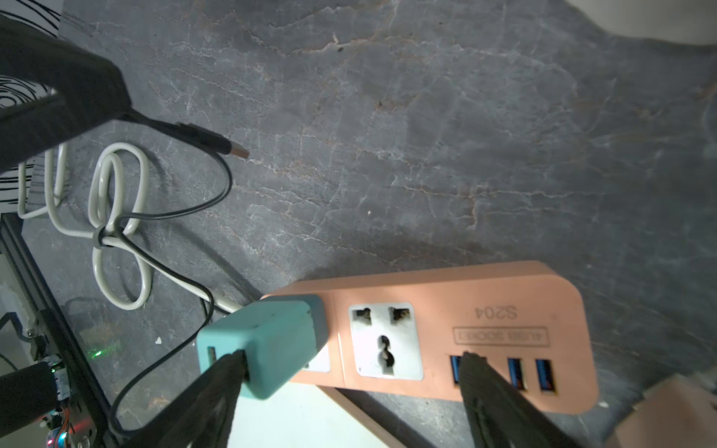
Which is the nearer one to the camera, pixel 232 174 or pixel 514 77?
pixel 514 77

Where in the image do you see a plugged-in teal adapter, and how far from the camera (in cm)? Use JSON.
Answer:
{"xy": [267, 341], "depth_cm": 9.8}

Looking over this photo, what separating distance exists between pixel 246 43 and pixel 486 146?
0.616 feet

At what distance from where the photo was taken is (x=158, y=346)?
25.4 cm

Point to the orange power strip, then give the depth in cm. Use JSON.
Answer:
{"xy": [484, 307], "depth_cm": 10.4}

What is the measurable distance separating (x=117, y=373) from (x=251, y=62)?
13.93 inches

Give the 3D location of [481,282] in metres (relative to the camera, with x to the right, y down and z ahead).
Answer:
(0.054, 0.023, 0.104)

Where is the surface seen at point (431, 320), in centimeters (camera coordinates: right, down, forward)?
(3.6, 4.1, 11.3)

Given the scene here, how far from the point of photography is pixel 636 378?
0.107 meters

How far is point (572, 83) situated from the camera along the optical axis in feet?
0.371

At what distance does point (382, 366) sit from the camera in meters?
0.123

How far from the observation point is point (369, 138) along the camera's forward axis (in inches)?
6.06

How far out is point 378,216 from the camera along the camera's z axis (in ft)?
0.502

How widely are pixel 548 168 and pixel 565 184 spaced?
1.0 cm

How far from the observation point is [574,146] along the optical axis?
113 mm

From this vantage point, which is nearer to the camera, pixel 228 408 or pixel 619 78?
pixel 228 408

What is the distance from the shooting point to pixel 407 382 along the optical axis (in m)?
0.118

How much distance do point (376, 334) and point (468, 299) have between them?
4.6 cm

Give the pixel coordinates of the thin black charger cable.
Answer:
[183,134]

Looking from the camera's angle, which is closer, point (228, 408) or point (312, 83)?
point (228, 408)
